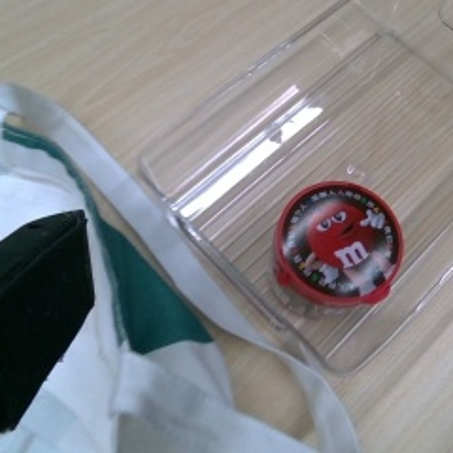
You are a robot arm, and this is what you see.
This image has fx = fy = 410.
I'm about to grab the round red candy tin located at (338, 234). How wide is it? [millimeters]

Approx. 64 mm.

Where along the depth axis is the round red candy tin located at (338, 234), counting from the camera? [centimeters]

Approx. 20 cm.

